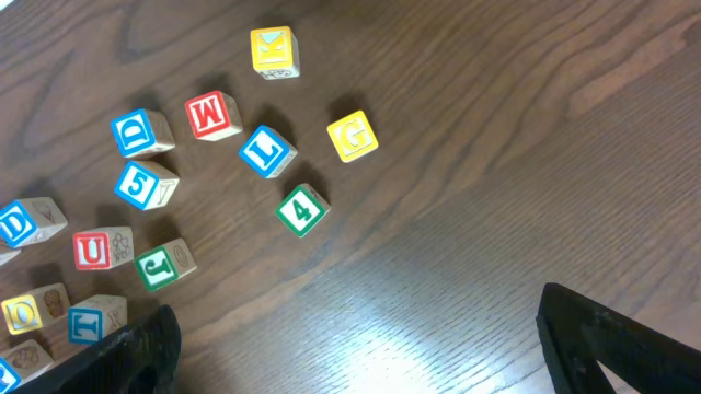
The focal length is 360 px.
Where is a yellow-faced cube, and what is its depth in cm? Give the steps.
Position in the image: (354, 138)
Edges: (344, 119), (362, 155)
Apparent size = sqrt((362 - 344)**2 + (155 - 119)**2) = 40 px
Real size ~ 3.0 cm
Depth = focal length * real size / apparent size = 360 * 3.0 / 40 = 27.0 cm
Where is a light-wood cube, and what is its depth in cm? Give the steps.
Position in the image: (37, 308)
Edges: (31, 291), (42, 327)
Apparent size = sqrt((42 - 31)**2 + (327 - 291)**2) = 38 px
Real size ~ 3.1 cm
Depth = focal length * real size / apparent size = 360 * 3.1 / 38 = 29.4 cm
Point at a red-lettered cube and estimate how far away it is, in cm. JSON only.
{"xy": [210, 108], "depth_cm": 26.9}
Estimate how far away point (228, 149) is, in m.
0.301
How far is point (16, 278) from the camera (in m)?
0.323
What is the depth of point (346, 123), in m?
0.262
